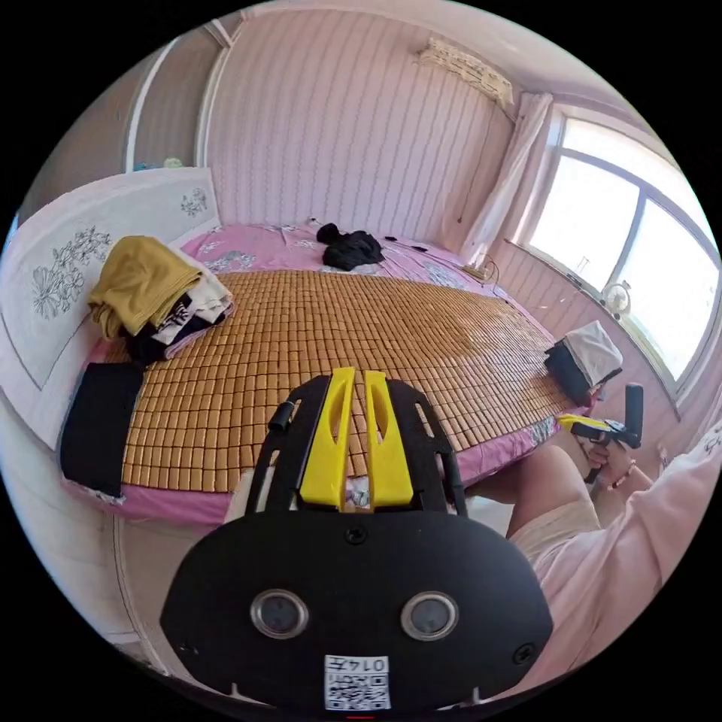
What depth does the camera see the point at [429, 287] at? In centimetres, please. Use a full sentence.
The z-distance from the camera to the point at [429, 287] is 97.6 cm.
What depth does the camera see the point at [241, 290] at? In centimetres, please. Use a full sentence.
The z-distance from the camera to the point at [241, 290] is 63.8 cm.
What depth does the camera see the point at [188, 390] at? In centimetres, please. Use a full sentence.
The z-distance from the camera to the point at [188, 390] is 35.1 cm.
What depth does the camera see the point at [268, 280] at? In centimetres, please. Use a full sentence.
The z-distance from the camera to the point at [268, 280] is 72.0 cm.
